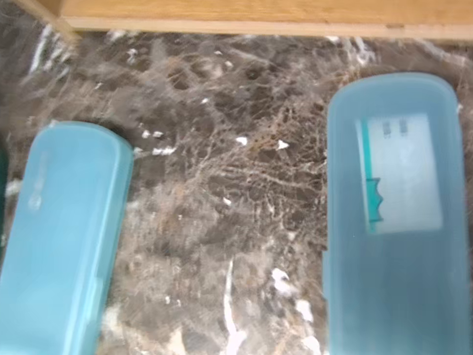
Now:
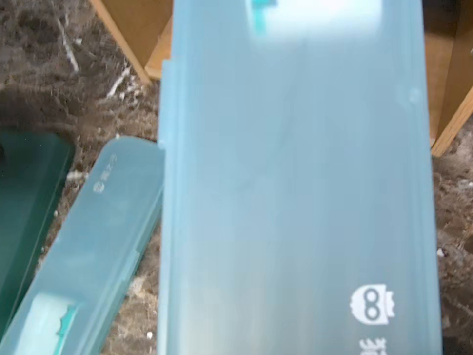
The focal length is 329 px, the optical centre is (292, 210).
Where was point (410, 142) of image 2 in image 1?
moved
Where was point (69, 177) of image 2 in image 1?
[9, 190]
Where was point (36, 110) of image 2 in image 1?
out of view
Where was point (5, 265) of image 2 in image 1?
out of view
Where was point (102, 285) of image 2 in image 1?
[62, 330]
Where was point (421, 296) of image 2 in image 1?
moved
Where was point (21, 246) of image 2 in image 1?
out of view
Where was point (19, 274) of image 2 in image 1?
out of view
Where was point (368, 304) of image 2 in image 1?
moved
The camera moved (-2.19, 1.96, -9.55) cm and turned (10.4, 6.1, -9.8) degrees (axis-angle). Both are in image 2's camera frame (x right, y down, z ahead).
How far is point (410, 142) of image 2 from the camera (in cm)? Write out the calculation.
Same point in image 1: it moved, so can't triangulate
Estimated depth ≈ 8.9 cm
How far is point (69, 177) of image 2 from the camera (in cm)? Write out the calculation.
Same point in image 1: (9, 190)
Lens distortion: small
With the camera's turn undone = (9, 190) rotated by (-10.4, -6.1, 9.8) degrees = (-52, 195)
Parallax in x = -52 − 69 = -121 px
Pixels from centre = -52 − 292 = -344 px
Depth = (focal length × move right − pixels from centre × move ahead) / parallax = (329 × (-2.19) − (-344) × (-9.55)) / (-121) = (-720.51 − 3285.2) / (-121) = -4005.71 / (-121) = 33.1 cm
